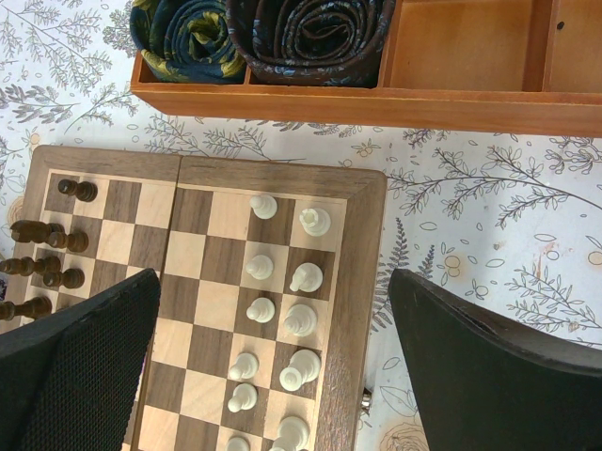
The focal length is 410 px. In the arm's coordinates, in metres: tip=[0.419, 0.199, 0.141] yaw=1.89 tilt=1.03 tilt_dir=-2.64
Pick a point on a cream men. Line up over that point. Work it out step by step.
Cream men: at (300, 319)
Where the gripper would land: (329, 281)
Error right in the image ≈ -0.018 m
Error up in the image ≈ -0.023 m
Image right, in the arm's axes = (cos(yaw), sin(yaw)) = (cos(1.89), sin(1.89)) = (-0.314, 0.949)
Image up, in the arm's axes = (-sin(yaw), cos(yaw)) = (-0.949, -0.314)
Move = error right × image right + error up × image up = -0.018 × (-0.314, 0.949) + (-0.023) × (-0.949, -0.314) = (0.027, -0.010) m
Target = tip + move = (0.419, 0.199) + (0.027, -0.010) = (0.446, 0.189) m
Length of the move = √(0.027² + (-0.010)²) = 0.029 m
Already lined up (within 0.02 m)? 0.029 ≥ 0.02, so no
